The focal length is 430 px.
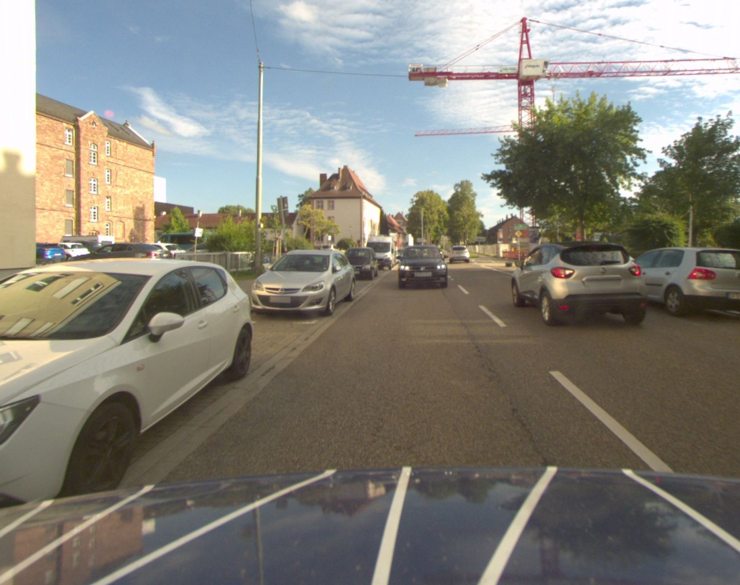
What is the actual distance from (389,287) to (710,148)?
12.4 m

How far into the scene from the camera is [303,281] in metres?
9.74

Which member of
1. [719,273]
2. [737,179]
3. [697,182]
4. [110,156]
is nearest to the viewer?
[719,273]

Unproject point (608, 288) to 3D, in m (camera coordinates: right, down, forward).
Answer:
(3.59, -0.06, 6.13)

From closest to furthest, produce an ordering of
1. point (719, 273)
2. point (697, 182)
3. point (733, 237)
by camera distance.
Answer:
point (719, 273) → point (697, 182) → point (733, 237)

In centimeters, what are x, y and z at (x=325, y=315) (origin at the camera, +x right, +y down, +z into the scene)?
(-92, 47, 967)

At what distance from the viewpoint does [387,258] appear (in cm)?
3048

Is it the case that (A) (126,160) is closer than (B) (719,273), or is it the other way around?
(B) (719,273)

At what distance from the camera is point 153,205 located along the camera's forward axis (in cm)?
7140

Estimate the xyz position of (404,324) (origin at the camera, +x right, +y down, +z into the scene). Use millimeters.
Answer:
(769, 641, 8885)

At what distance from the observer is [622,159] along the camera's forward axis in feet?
76.5

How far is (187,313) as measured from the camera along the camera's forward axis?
428cm

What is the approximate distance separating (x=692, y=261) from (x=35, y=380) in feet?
33.1

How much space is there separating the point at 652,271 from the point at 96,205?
68.6m

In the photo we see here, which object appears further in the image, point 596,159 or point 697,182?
point 596,159

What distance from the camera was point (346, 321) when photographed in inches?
394

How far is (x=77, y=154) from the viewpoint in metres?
57.2

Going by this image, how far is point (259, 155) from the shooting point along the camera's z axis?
808 inches

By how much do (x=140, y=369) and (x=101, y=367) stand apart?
334 millimetres

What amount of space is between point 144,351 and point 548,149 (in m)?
26.9

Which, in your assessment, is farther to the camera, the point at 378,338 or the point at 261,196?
the point at 261,196

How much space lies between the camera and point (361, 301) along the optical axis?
13566 millimetres

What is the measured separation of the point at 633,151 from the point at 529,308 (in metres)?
21.4
